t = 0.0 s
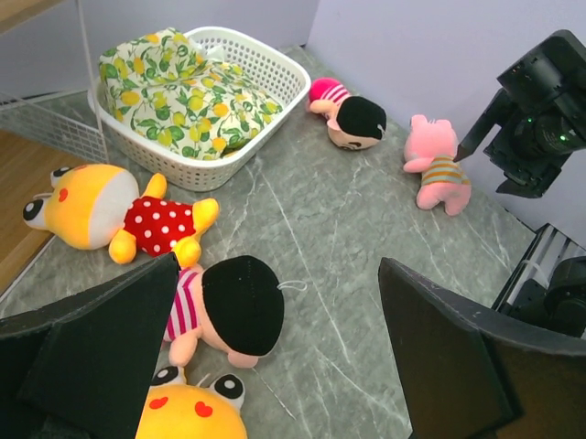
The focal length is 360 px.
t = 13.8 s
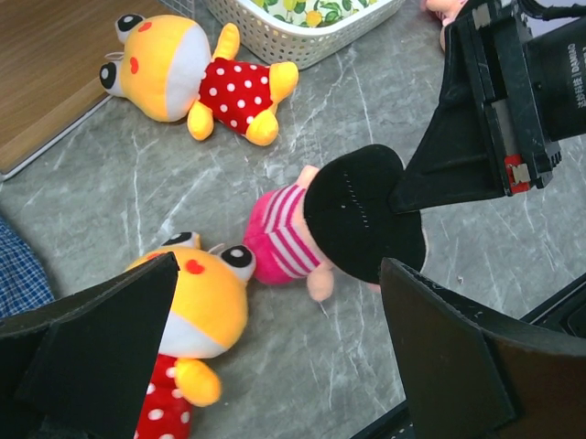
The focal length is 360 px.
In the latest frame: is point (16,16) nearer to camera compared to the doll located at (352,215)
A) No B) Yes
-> A) No
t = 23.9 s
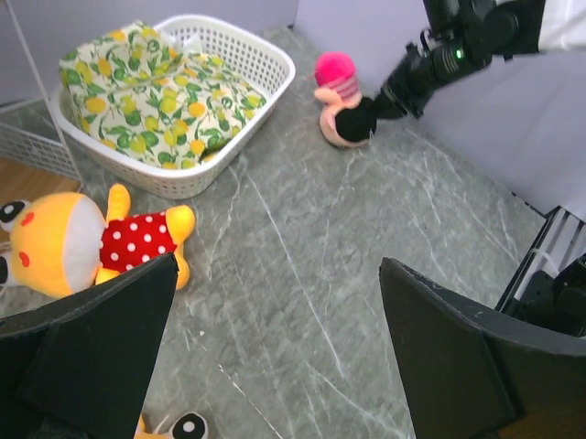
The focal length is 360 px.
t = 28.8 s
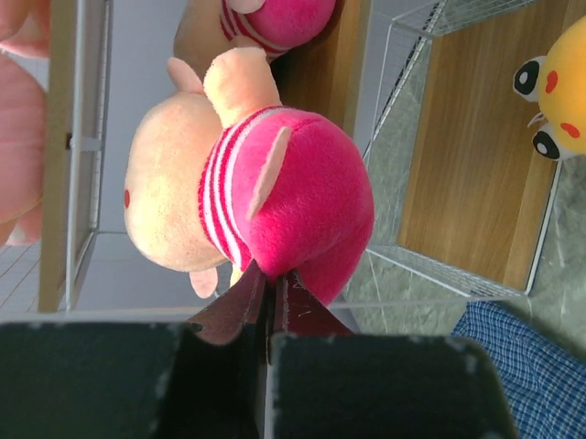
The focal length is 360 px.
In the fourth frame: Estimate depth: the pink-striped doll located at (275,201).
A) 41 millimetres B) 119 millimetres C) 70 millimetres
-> B) 119 millimetres
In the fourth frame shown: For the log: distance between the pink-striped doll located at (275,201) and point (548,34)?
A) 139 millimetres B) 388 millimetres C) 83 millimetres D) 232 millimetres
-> B) 388 millimetres
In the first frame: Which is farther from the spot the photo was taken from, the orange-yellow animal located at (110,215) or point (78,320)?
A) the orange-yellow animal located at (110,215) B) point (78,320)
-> A) the orange-yellow animal located at (110,215)
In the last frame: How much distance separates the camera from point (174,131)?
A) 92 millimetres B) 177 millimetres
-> B) 177 millimetres
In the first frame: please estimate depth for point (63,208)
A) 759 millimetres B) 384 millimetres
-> B) 384 millimetres
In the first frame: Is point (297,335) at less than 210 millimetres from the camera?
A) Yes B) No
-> B) No
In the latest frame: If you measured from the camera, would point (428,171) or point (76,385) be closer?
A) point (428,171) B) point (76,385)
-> B) point (76,385)
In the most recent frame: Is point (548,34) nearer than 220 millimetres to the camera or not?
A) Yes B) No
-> B) No
